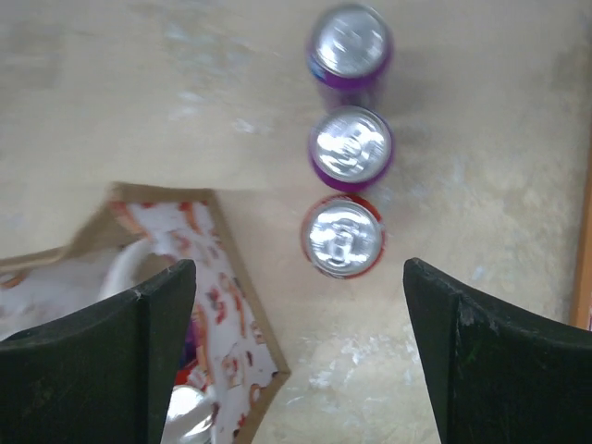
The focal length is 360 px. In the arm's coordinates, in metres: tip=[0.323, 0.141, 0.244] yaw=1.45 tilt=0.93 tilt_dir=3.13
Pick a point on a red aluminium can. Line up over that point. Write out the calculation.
Red aluminium can: at (342, 233)
Where the gripper would land: (325, 252)
Gap right in the picture ≈ 0.013 m
Gap up in the picture ≈ 0.014 m
Picture right, in the arm's axes = (cos(yaw), sin(yaw)) = (cos(1.45), sin(1.45)) = (0.121, 0.993)
Picture up, in the arm's axes = (-sin(yaw), cos(yaw)) = (-0.993, 0.121)
Move = gap right * picture right + gap up * picture up = 0.013 * (0.121, 0.993) + 0.014 * (-0.993, 0.121) = (-0.012, 0.015) m
Goal = tip + move = (0.323, 0.141) + (-0.012, 0.015) = (0.311, 0.156) m
Length of the move = sqrt((-0.012)^2 + 0.015^2) = 0.019 m
Already lined up (within 0.02 m)? 0.019 < 0.02, so yes
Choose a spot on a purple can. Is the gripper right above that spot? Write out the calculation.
Purple can: at (350, 50)
Where the gripper would land: (325, 252)
Gap right in the picture ≈ 0.020 m
Gap up in the picture ≈ 0.147 m
Picture right, in the arm's axes = (cos(yaw), sin(yaw)) = (cos(1.45), sin(1.45)) = (0.121, 0.993)
Picture up, in the arm's axes = (-sin(yaw), cos(yaw)) = (-0.993, 0.121)
Move = gap right * picture right + gap up * picture up = 0.020 * (0.121, 0.993) + 0.147 * (-0.993, 0.121) = (-0.144, 0.038) m
Goal = tip + move = (0.323, 0.141) + (-0.144, 0.038) = (0.179, 0.179) m
Length of the move = sqrt((-0.144)^2 + 0.038^2) = 0.149 m
Lined up (within 0.02 m)? 0.149 >= 0.02, so no
